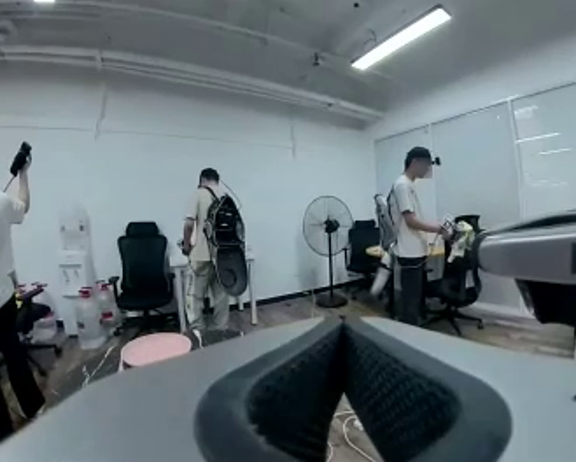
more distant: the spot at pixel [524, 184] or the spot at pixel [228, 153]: The spot at pixel [228, 153].
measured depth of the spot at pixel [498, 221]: 2.3 m.
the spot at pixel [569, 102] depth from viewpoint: 1.4 m.
